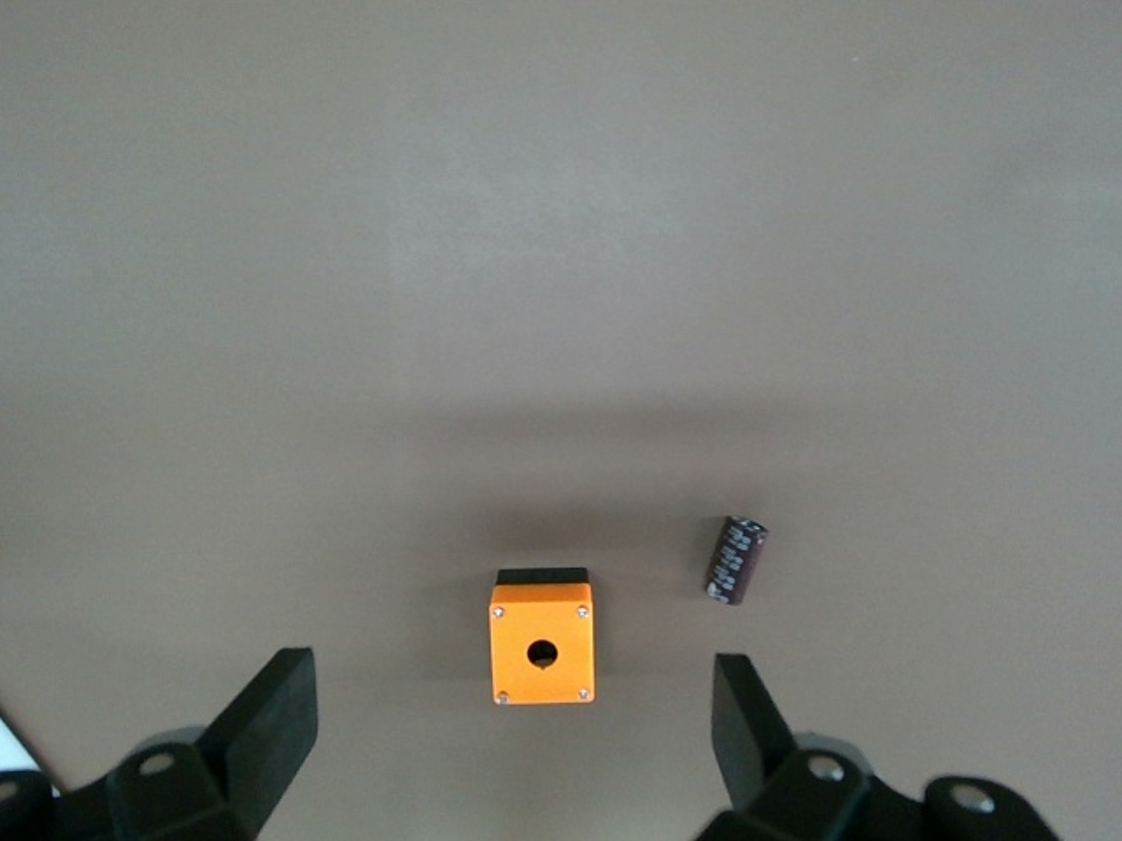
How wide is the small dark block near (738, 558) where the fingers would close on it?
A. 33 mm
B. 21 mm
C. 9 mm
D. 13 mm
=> A. 33 mm
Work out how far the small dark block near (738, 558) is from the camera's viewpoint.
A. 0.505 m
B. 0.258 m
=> A. 0.505 m
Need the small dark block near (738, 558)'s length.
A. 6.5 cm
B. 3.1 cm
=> A. 6.5 cm
